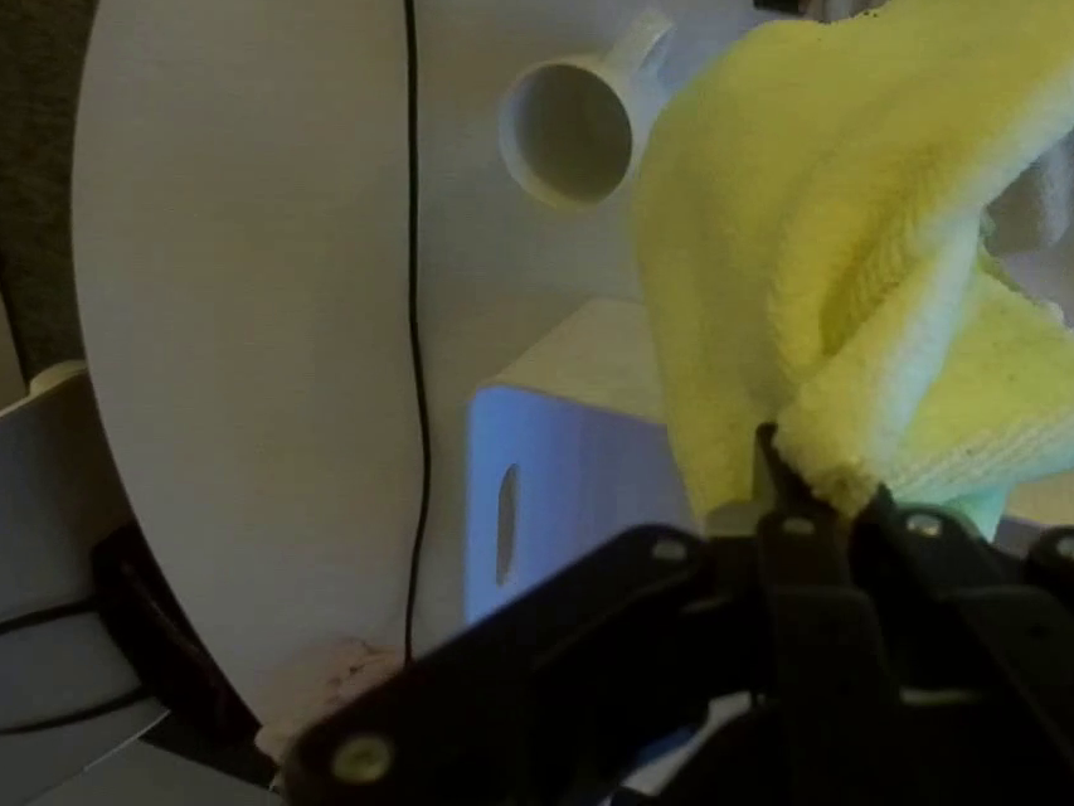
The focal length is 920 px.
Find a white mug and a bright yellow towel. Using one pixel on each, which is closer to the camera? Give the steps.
White mug: at (583, 102), depth: about 55.1 cm
Bright yellow towel: at (841, 146), depth: about 16.3 cm
Depths: 16.3 < 55.1
Answer: bright yellow towel
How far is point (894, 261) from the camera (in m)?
0.156
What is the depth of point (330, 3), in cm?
62.9
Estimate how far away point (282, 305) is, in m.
0.762
